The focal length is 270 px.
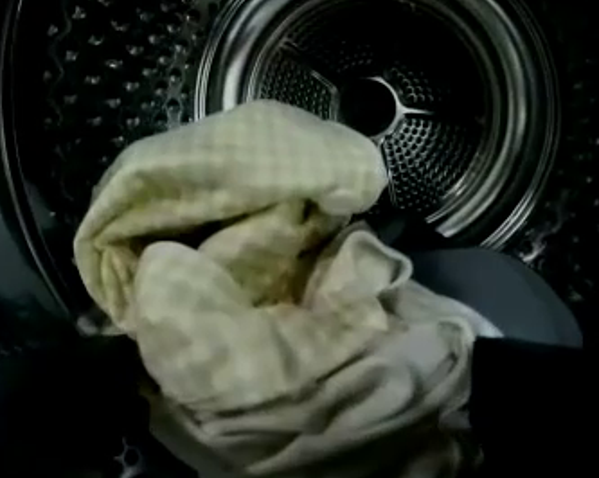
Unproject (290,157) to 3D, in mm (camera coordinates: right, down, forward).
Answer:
(-3, -26, 83)

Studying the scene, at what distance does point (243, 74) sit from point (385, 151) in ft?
0.905

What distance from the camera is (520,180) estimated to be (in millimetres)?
324

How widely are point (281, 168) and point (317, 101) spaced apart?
14.94 inches

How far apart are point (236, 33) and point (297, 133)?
1.431ft

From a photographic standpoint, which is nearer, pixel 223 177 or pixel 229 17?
pixel 223 177

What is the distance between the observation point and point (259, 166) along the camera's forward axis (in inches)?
3.18

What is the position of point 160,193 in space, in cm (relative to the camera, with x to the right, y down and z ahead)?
(-4.4, -1.4, 7.9)

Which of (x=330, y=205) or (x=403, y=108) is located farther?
(x=403, y=108)

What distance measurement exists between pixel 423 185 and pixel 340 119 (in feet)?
0.553

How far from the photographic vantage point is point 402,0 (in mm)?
310

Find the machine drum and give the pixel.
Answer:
(585,78)

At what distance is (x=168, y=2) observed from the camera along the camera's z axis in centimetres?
27.3

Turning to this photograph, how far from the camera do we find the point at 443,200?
1.303ft

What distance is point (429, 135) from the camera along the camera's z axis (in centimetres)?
37.4

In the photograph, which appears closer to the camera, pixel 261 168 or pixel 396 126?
pixel 261 168

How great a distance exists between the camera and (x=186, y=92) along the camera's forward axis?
1.321 ft

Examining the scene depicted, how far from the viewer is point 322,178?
3.29 inches
